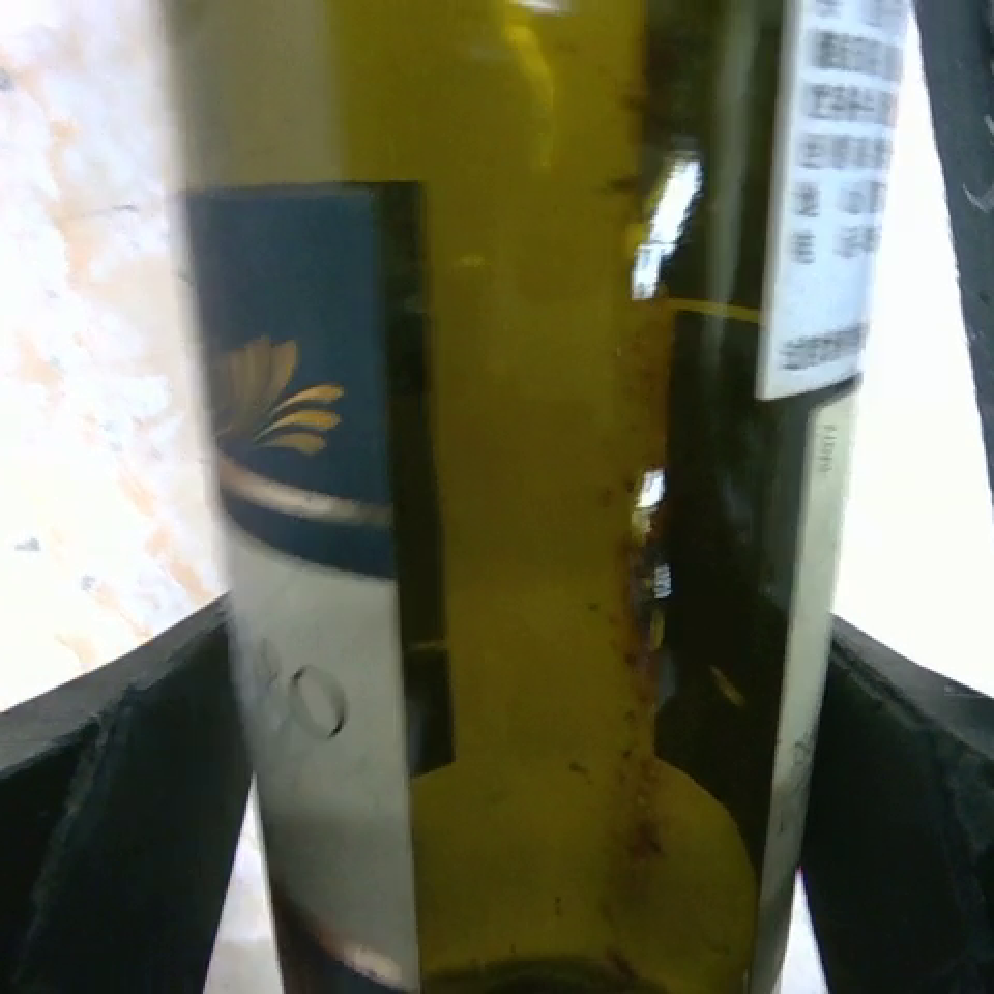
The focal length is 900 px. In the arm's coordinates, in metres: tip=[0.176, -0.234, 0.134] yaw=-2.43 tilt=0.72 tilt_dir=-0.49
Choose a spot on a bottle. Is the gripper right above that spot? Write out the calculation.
Bottle: at (535, 195)
Going straight down, the gripper lands at: (640, 483)
Gap right in the image ≈ 0.022 m, after correcting for the viewing angle (in raw pixels, the point is left of the landing spot)
Gap up in the image ≈ 0.058 m
Image right, in the arm's axes = (cos(yaw), sin(yaw)) = (cos(-2.43), sin(-2.43)) = (-0.757, -0.653)
Image up, in the arm's axes = (-sin(yaw), cos(yaw)) = (0.653, -0.757)
Move = gap right × image right + gap up × image up = 0.022 × (-0.757, -0.653) + 0.058 × (0.653, -0.757) = (0.021, -0.058) m
Goal = tip + move = (0.176, -0.234) + (0.021, -0.058) = (0.197, -0.292) m
Length of the move = √(0.021² + (-0.058)²) = 0.062 m
Lined up (within 0.02 m)? 0.062 ≥ 0.02, so no
